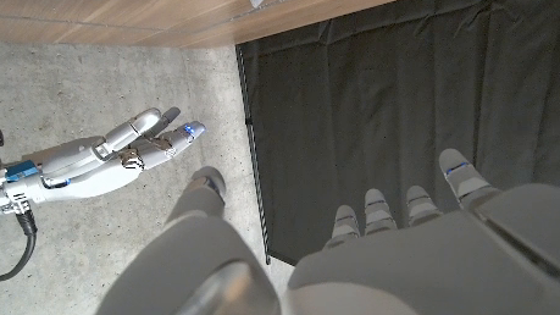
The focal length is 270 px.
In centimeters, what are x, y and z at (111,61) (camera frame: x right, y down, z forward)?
(-51.3, -26.9, 88.1)

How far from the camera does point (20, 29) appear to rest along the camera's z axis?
62.1 centimetres

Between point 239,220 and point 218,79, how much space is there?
56.3 centimetres

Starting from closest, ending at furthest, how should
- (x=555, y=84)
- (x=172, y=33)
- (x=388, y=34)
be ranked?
(x=555, y=84) → (x=388, y=34) → (x=172, y=33)

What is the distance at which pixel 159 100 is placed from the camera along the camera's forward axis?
38.82 inches

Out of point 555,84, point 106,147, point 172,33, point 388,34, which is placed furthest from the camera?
point 172,33

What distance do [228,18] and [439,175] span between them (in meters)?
0.64

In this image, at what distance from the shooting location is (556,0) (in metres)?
0.47

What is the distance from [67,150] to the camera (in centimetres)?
29.7

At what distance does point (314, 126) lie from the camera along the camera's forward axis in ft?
2.94

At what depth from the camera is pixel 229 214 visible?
3.933 feet

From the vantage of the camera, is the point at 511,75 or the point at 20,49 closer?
the point at 511,75

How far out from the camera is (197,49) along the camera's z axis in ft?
3.52

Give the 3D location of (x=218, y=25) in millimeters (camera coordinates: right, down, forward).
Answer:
(-156, -317, 733)

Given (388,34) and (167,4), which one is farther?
(388,34)

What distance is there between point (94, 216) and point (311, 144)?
0.70 meters

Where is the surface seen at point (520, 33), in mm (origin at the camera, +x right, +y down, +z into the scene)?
(475, -224, 509)

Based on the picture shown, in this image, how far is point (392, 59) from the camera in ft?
2.24

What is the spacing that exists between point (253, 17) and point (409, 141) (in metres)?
0.49

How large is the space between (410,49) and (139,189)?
912 mm

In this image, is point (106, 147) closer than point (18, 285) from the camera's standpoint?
Yes

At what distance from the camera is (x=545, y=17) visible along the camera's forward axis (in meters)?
0.48

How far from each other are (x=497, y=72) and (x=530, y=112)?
99 mm
